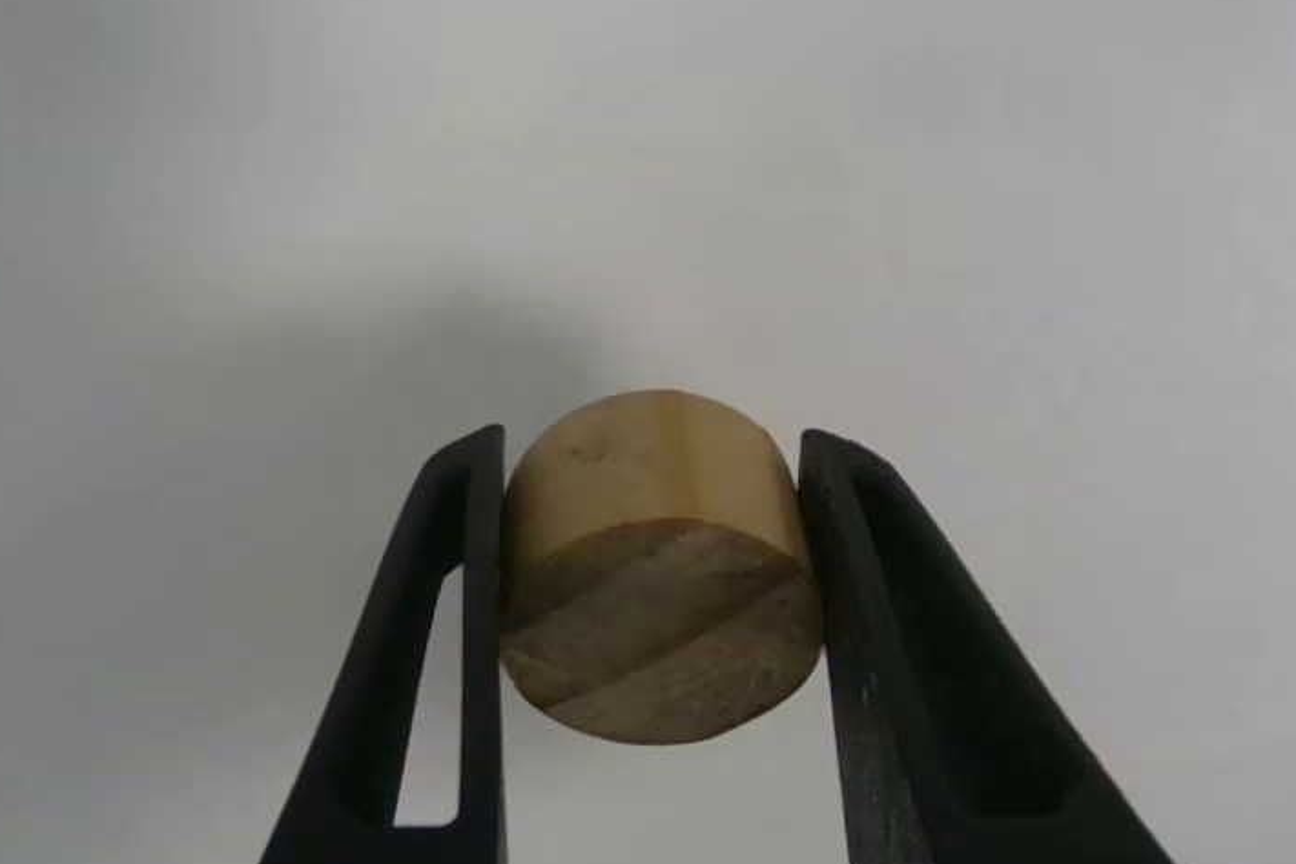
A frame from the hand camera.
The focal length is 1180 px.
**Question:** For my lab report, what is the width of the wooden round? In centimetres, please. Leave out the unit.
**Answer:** 3

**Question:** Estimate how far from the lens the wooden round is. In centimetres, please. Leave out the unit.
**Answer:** 12

